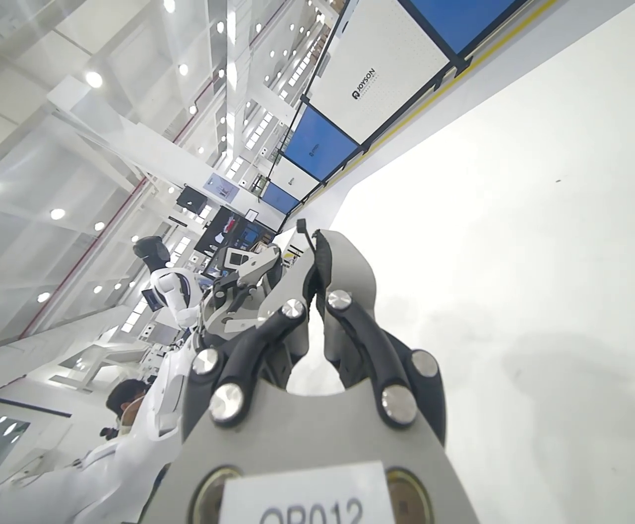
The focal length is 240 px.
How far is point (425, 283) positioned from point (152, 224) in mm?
6714

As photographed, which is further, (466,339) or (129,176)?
(129,176)

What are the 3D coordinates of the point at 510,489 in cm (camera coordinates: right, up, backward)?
(11.8, -15.0, -13.8)

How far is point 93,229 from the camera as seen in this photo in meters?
4.734

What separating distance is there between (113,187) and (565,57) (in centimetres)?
654.8

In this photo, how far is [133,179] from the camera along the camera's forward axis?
15.884 ft

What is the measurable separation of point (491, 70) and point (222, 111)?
6037mm

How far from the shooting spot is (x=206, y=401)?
0.061m

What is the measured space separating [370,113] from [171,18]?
3.936 metres

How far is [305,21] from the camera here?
549.5cm

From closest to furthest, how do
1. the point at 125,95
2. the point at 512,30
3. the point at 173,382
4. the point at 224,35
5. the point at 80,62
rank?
the point at 173,382 → the point at 512,30 → the point at 80,62 → the point at 125,95 → the point at 224,35

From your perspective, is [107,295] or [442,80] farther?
[107,295]

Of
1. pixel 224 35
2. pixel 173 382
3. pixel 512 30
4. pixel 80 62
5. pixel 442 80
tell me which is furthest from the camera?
pixel 224 35

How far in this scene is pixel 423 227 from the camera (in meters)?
0.340

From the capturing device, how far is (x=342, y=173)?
3523 millimetres

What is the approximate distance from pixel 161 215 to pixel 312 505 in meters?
6.556

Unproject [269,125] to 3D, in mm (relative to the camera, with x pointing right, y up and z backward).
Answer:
(-1356, 3297, -5930)

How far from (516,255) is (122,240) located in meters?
7.050

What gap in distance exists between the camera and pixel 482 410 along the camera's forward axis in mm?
170

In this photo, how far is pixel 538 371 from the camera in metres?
0.156

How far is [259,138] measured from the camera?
234.40 inches

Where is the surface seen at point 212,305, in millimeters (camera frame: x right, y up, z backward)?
(-123, -63, -252)

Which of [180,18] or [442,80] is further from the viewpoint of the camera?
[180,18]
